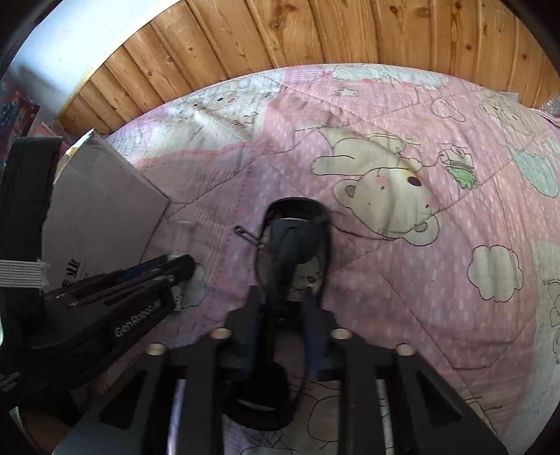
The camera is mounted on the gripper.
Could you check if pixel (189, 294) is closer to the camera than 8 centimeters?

no

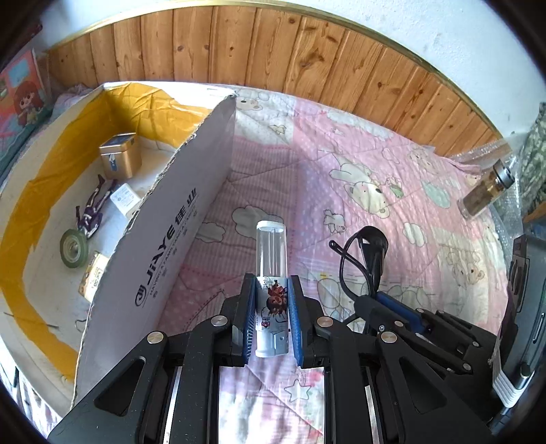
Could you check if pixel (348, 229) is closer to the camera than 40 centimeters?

yes

